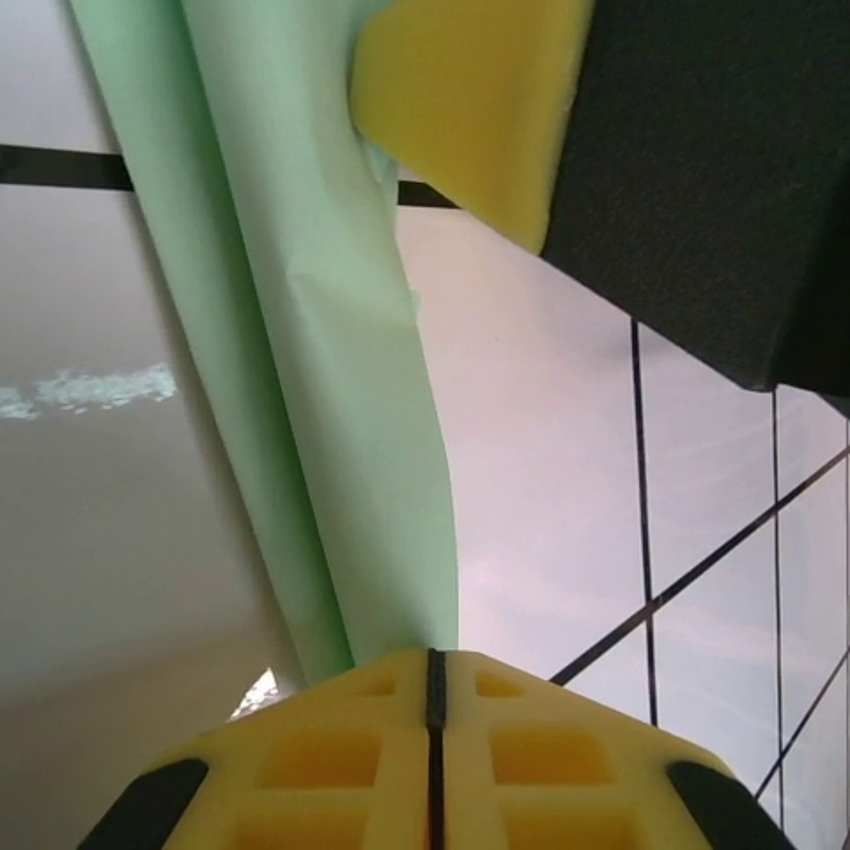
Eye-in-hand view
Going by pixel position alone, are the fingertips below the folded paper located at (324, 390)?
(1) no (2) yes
(2) yes

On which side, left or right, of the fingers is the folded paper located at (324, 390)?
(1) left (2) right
(1) left

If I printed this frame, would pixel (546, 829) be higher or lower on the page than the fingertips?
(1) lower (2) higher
(1) lower

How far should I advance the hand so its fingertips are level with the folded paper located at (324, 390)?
1.6 centimeters

